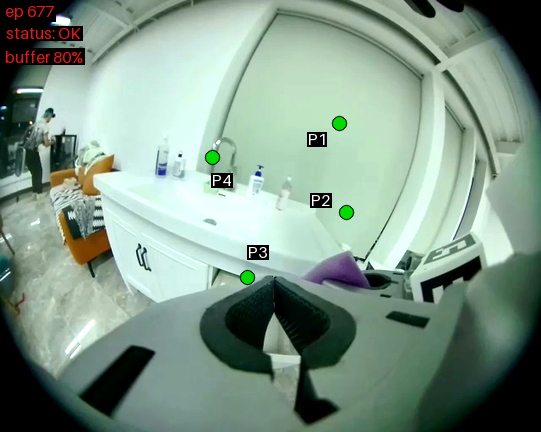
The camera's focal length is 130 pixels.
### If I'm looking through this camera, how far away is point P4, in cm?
~81.7 centimeters.

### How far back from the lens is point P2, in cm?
~92.2 centimeters.

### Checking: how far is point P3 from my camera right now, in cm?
~32.9 centimeters.

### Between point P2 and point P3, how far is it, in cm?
~90.0 centimeters.

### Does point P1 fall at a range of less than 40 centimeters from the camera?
No.

